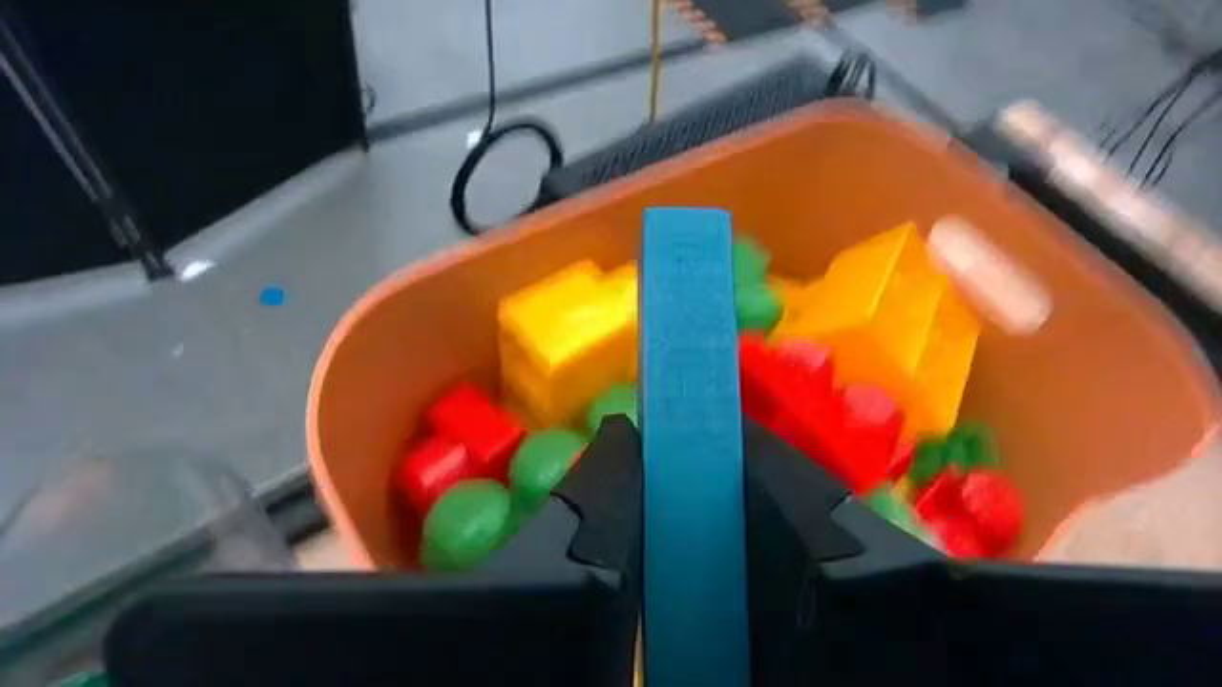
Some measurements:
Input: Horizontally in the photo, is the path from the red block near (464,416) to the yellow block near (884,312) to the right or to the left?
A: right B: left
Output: A
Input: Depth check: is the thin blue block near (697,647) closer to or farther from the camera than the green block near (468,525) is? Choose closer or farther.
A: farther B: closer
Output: B
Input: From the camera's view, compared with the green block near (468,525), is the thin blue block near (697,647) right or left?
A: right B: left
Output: A
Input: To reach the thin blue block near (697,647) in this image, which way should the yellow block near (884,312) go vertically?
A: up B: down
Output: B
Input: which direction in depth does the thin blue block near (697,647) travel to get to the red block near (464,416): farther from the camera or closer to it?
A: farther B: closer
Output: A
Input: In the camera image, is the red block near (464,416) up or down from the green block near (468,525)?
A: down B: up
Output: B
